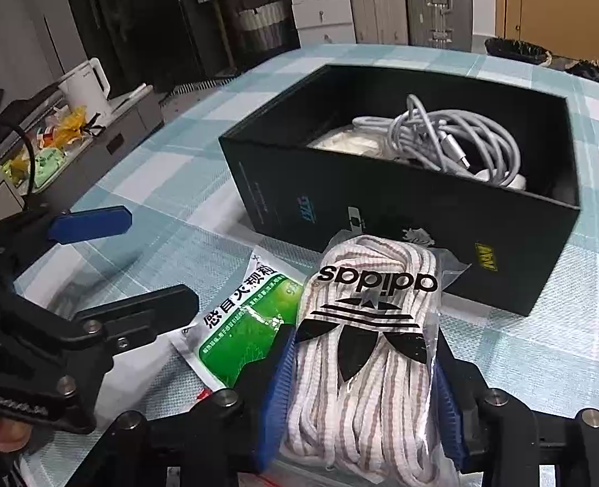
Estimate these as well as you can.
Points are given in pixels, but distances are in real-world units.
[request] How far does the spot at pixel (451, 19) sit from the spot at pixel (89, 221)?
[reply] Just about 185.9cm.
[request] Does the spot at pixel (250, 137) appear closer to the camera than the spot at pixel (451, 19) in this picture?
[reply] Yes
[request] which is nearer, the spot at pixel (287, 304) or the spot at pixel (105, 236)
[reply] The spot at pixel (287, 304) is nearer the lens.
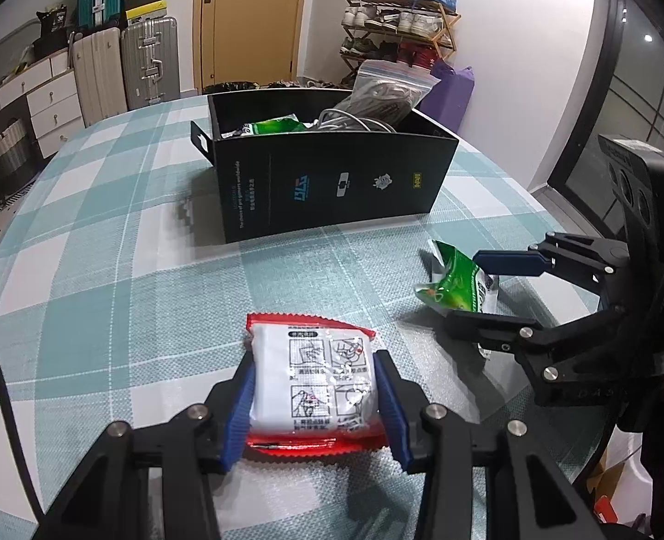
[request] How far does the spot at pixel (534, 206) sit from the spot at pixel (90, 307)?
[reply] Just about 49.2cm.
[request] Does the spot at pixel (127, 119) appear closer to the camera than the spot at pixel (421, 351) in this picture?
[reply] No
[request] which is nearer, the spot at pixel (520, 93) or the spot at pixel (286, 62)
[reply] The spot at pixel (520, 93) is nearer the lens.
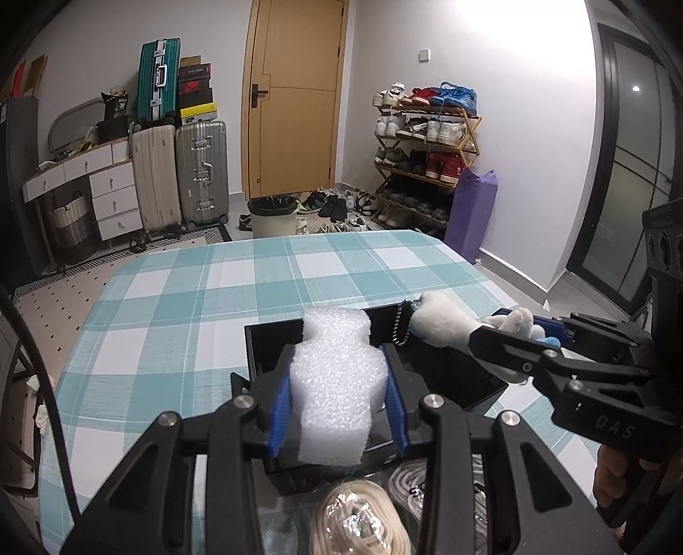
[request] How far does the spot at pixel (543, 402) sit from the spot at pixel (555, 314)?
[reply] Just about 129.5cm.
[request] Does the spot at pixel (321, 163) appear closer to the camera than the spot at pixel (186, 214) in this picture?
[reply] No
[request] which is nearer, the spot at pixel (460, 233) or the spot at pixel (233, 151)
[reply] The spot at pixel (460, 233) is nearer the lens.
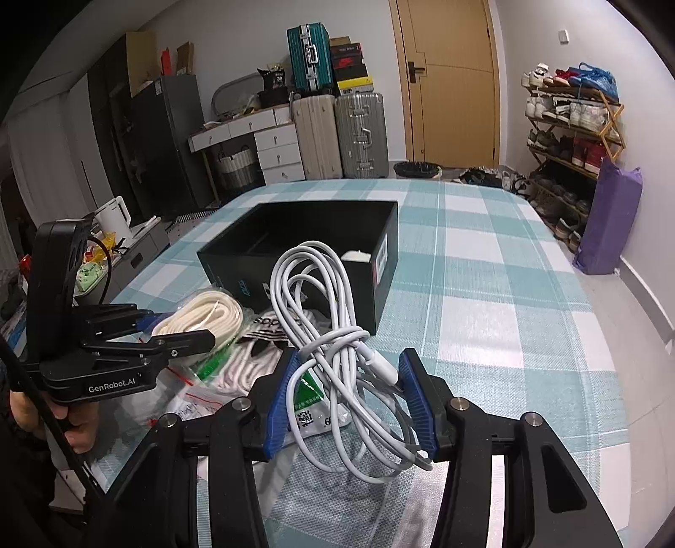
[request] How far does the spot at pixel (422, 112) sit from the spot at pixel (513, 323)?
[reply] Just about 236.5cm.
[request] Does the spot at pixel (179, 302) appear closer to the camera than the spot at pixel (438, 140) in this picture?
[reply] Yes
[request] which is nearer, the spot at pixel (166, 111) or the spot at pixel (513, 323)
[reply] The spot at pixel (513, 323) is nearer the lens.
